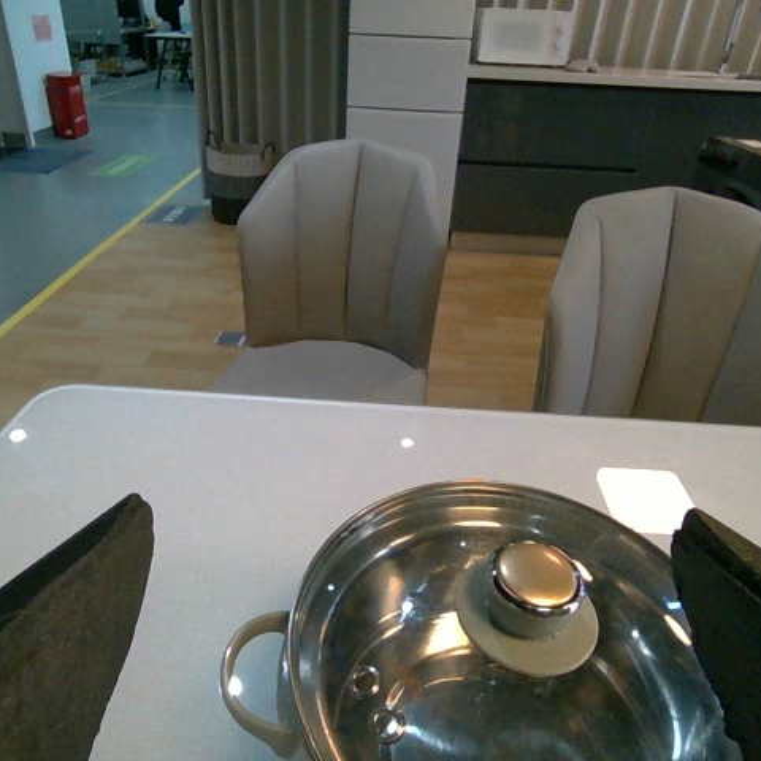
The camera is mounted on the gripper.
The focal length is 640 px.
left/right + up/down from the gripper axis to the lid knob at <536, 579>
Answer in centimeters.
right 7.9 cm, then down 15.8 cm
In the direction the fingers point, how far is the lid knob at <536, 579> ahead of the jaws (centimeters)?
approx. 13.7 cm
